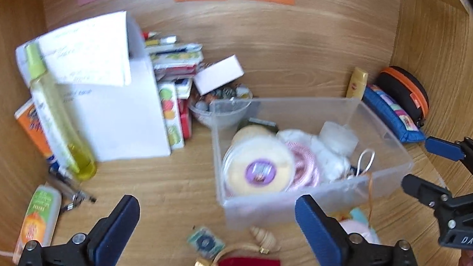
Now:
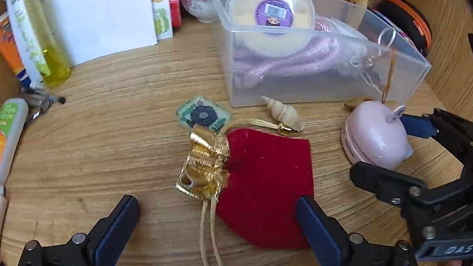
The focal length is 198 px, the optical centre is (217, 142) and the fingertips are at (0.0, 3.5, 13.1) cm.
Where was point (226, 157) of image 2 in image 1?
out of view
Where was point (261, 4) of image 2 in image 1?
[250, 164]
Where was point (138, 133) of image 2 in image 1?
[158, 246]
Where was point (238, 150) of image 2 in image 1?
out of view
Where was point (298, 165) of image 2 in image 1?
out of view
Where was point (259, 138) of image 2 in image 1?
[241, 262]
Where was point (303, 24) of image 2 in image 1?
[284, 176]
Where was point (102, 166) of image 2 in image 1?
out of view
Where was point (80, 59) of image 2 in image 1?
[104, 156]
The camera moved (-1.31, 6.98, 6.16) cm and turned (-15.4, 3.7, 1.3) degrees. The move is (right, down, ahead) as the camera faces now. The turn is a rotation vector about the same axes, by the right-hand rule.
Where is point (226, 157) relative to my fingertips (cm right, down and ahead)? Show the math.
Match in image 1: out of view, so can't triangulate
Depth by eye ≈ 10.6 cm
Right of the camera = (x − centre x) × depth / focal length = (226 − 217) × 10.6 / 198 = 0.5 cm
Down from the camera = (y − centre y) × depth / focal length = (157 − 142) × 10.6 / 198 = 0.8 cm
Offset = (right, down, depth) − fingertips = (0.5, 0.8, 10.6) − (0.0, 3.5, 13.1) = (0.5, -2.7, -2.5) cm
Would closing now pinch that exact spot? no
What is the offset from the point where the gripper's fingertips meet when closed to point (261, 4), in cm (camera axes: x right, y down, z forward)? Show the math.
Match in image 1: (250, 164)
Lens distortion: too large to triangulate
Depth by eye ≈ 11.2 cm
Right of the camera ≈ 3.1 cm
Down from the camera ≈ -9.7 cm
Offset = (right, down, depth) − fingertips = (3.1, -9.7, 11.2) − (0.0, 3.5, 13.1) = (3.1, -13.2, -1.9) cm
Would closing now pinch that exact spot? no
